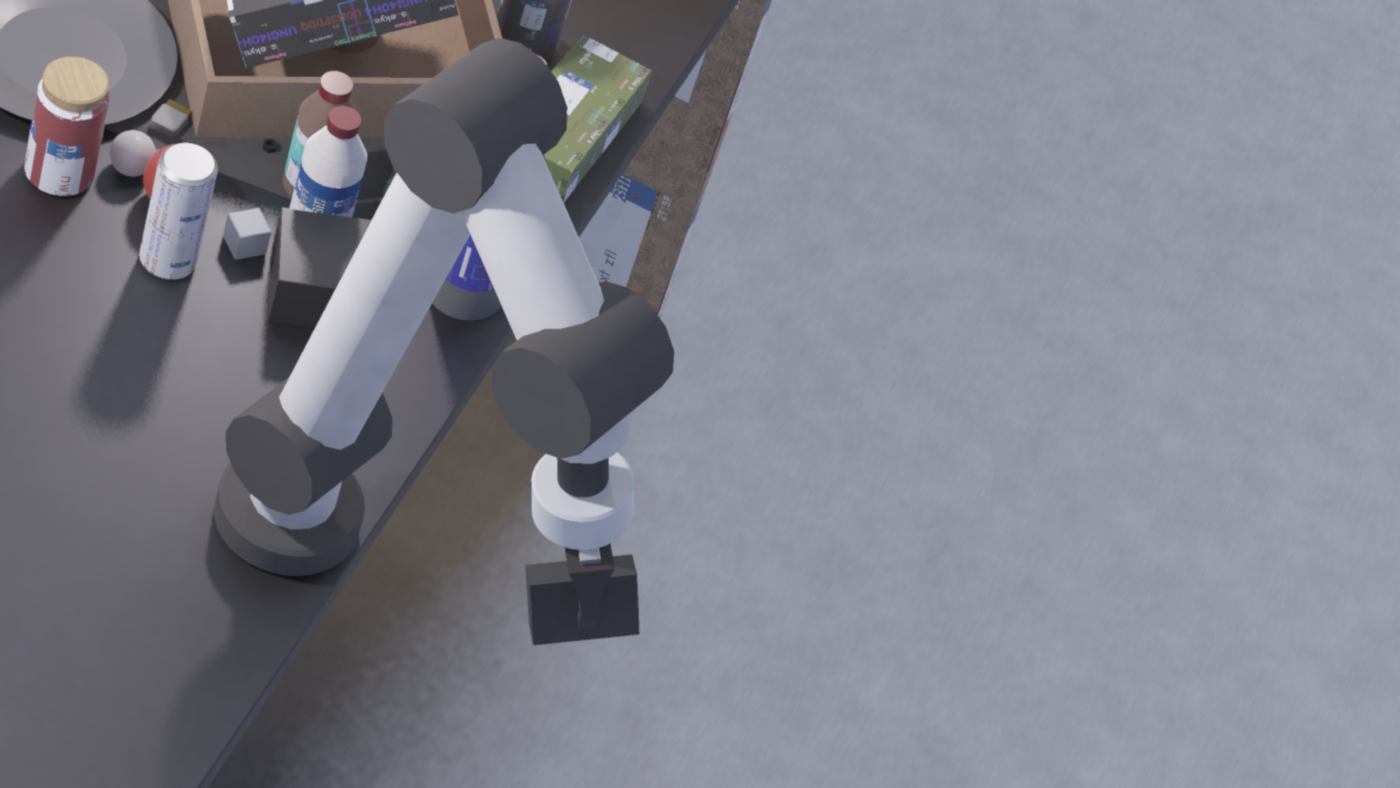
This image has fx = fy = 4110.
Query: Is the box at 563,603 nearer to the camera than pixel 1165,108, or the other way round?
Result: box at 563,603
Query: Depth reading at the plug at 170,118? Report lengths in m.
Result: 3.90
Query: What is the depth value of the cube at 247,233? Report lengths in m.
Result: 3.81
